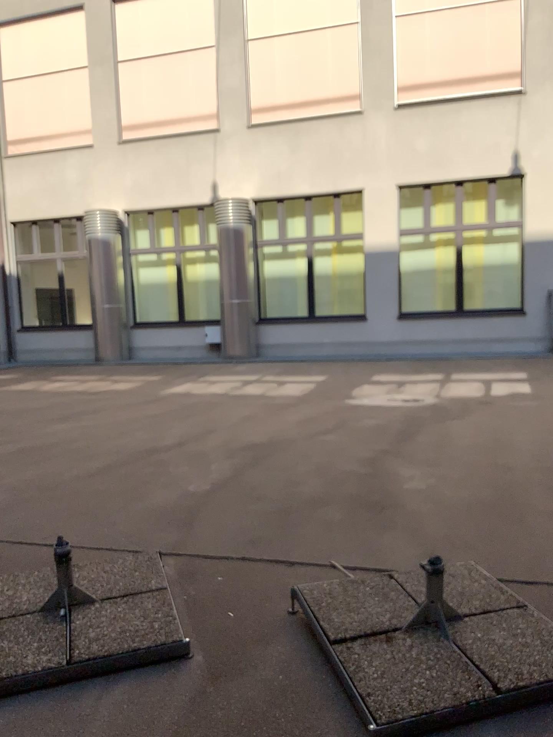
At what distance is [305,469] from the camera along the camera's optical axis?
480cm

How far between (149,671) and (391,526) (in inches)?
65.3

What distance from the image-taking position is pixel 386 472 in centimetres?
462

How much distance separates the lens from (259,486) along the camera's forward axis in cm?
439

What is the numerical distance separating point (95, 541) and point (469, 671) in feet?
7.02

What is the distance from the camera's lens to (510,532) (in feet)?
11.0

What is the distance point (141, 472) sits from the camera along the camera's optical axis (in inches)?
189

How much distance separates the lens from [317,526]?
353 centimetres

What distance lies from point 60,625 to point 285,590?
3.08ft

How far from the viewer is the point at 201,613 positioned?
8.47 feet

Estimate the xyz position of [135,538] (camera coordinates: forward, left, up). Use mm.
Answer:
(3455, 790, -956)

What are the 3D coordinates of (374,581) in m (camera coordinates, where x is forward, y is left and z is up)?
(2.60, -0.40, -0.90)

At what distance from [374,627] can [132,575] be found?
3.59 feet

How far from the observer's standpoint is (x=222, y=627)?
8.11ft

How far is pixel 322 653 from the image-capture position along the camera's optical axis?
2.26 metres

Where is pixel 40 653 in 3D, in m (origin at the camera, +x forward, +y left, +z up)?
(2.25, 0.86, -1.04)
